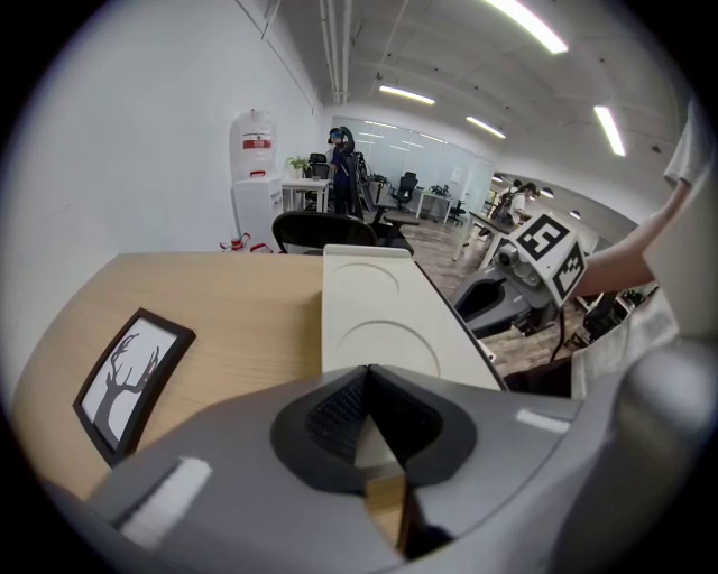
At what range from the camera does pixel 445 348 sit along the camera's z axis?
0.440ft

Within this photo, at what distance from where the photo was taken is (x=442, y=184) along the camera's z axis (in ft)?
13.74

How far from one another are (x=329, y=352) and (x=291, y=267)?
9.90 inches

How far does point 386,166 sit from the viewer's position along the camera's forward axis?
389.9 cm

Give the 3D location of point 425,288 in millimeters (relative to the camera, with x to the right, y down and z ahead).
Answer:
(80, 5, 204)

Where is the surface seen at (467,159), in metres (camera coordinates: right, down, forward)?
(3.070, -3.662, 3.749)

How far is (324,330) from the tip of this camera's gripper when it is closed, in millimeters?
46

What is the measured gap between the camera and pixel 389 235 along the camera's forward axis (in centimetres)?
109.4

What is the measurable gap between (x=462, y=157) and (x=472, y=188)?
1.00 meters

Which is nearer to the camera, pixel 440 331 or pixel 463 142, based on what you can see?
pixel 440 331

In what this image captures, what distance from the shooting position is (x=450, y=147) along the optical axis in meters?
3.58

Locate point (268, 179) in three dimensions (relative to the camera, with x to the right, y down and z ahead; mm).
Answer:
(-640, -724, 958)

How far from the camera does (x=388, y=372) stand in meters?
0.09

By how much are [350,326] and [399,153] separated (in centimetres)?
511.3

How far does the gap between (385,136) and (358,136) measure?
0.69m

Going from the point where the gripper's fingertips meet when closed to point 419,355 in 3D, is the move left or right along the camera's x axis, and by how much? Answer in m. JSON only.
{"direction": "right", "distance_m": 0.037}

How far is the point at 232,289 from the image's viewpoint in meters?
0.24

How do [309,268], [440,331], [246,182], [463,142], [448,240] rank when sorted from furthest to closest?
[463,142] > [448,240] > [246,182] > [309,268] > [440,331]

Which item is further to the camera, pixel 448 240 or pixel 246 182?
pixel 448 240

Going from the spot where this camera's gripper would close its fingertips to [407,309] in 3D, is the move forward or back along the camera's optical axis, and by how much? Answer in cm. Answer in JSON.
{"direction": "forward", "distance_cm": 5.7}

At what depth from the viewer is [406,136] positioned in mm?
3443

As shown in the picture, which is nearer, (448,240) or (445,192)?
(448,240)

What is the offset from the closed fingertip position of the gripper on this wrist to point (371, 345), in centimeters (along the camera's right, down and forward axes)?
(0.0, -0.6, 1.6)

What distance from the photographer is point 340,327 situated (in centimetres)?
13.5

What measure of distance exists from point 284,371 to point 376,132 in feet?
16.84

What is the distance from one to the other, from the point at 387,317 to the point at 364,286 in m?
0.05

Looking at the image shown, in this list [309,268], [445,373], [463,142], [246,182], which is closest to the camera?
[445,373]
